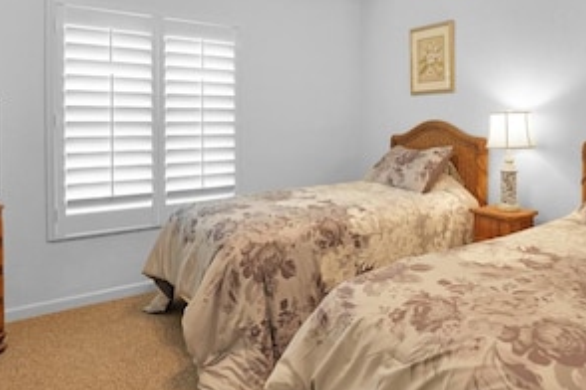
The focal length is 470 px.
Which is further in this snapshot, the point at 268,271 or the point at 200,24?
the point at 200,24

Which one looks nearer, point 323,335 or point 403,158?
point 323,335

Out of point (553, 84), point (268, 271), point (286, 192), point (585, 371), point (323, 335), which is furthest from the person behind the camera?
point (286, 192)

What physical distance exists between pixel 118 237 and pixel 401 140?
7.75 ft

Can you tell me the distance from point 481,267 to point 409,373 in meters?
0.61

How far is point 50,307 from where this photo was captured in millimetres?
3406

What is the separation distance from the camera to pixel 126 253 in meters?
3.63

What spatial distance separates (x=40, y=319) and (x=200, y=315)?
4.98 feet

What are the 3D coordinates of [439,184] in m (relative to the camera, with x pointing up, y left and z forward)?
(0.10, -1.12, 3.43)

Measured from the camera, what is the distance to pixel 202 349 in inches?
93.4

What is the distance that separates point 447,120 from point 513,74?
0.68 metres

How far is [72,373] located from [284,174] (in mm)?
2143

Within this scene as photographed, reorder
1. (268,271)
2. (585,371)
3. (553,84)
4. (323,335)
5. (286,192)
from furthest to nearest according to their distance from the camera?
(286,192), (553,84), (268,271), (323,335), (585,371)

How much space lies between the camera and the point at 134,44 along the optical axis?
338 centimetres

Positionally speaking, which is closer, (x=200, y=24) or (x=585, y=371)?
(x=585, y=371)

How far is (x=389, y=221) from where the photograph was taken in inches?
110

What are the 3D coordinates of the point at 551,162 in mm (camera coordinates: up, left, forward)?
(226, -1727, 2937)

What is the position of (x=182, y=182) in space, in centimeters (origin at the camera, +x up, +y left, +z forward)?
(13, 80, 371)

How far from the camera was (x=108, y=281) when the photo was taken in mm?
3601

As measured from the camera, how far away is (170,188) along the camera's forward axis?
367 centimetres

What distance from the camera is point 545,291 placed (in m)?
1.44

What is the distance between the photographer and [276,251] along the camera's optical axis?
2.41 m

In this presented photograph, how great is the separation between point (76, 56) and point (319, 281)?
2.22 m
